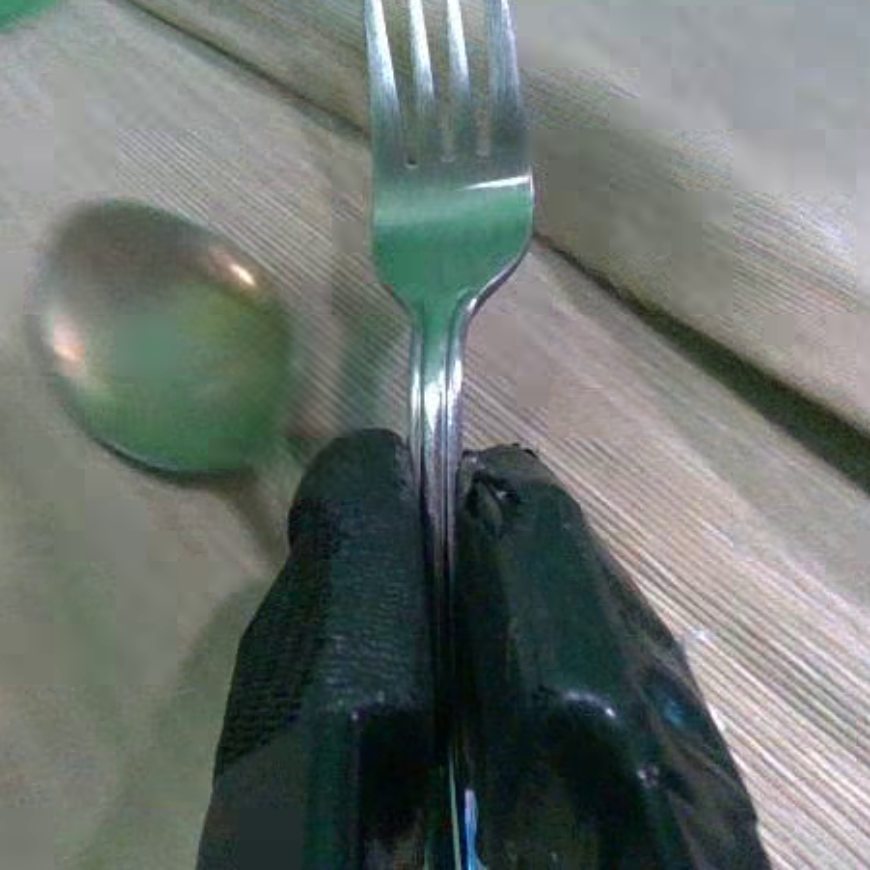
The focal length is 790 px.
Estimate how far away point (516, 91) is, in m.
0.120
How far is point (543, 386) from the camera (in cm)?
13.8
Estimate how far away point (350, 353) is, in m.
0.141
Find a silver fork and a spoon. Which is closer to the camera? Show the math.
Silver fork: pixel (450, 193), depth ~ 11.4 cm
Spoon: pixel (163, 338), depth ~ 14.5 cm
Comparison: 11.4 < 14.5
Answer: silver fork
